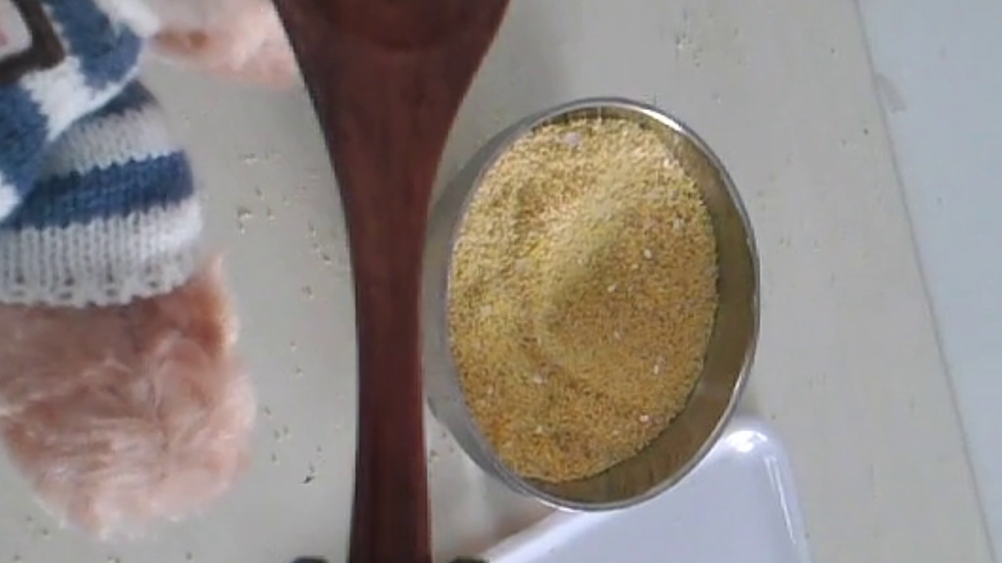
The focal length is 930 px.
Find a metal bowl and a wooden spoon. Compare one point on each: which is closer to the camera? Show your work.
Metal bowl: at (668, 458), depth ≈ 34.4 cm
Wooden spoon: at (390, 40), depth ≈ 11.3 cm
Compare the depths: 11.3 < 34.4
Closer: wooden spoon
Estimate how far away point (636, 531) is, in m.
0.416
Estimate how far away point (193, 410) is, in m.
0.162
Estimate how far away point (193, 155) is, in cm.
31.6
